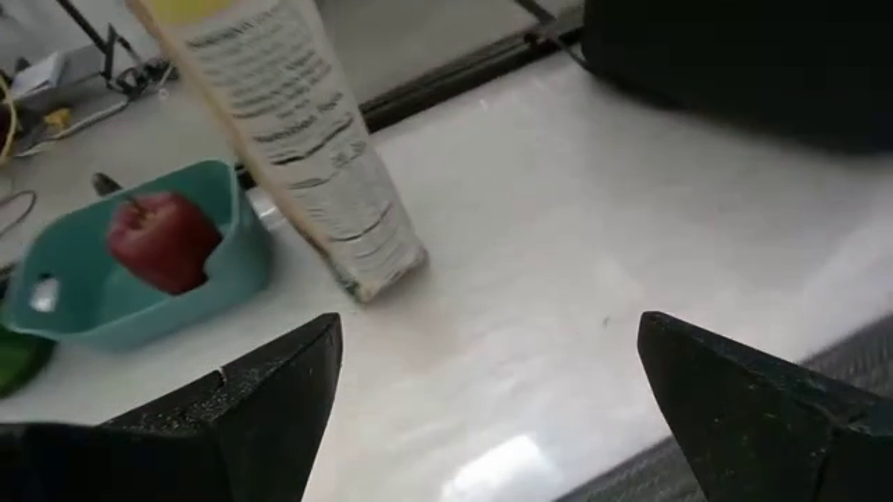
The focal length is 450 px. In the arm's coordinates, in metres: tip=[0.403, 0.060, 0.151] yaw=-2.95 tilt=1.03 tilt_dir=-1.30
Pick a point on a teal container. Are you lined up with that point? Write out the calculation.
Teal container: pixel (137, 315)
Where the gripper would land if it went straight down: (509, 484)
Error right in the picture: about -0.232 m
Error up in the picture: about 0.097 m
Picture right, in the arm's axes = (cos(yaw), sin(yaw)) = (cos(-2.95), sin(-2.95)) = (-0.982, -0.190)
Picture up, in the arm's axes = (-sin(yaw), cos(yaw)) = (0.190, -0.982)
Move = error right * picture right + error up * picture up = -0.232 * (-0.982, -0.190) + 0.097 * (0.190, -0.982) = (0.246, -0.051) m
Target = tip + move = (0.403, 0.060) + (0.246, -0.051) = (0.649, 0.009) m
Length of the move = sqrt(0.246^2 + (-0.051)^2) = 0.251 m
Lined up (within 0.02 m)? 0.251 >= 0.02, so no
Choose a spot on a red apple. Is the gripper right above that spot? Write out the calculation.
Red apple: pixel (162, 239)
Where the gripper would land if it went straight down: (509, 484)
Error right in the picture: about -0.200 m
Error up in the picture: about 0.124 m
Picture right, in the arm's axes = (cos(yaw), sin(yaw)) = (cos(-2.95), sin(-2.95)) = (-0.982, -0.190)
Picture up, in the arm's axes = (-sin(yaw), cos(yaw)) = (0.190, -0.982)
Move = error right * picture right + error up * picture up = -0.200 * (-0.982, -0.190) + 0.124 * (0.190, -0.982) = (0.220, -0.084) m
Target = tip + move = (0.403, 0.060) + (0.220, -0.084) = (0.623, -0.024) m
Length of the move = sqrt(0.220^2 + (-0.084)^2) = 0.235 m
Lined up (within 0.02 m)? 0.235 >= 0.02, so no
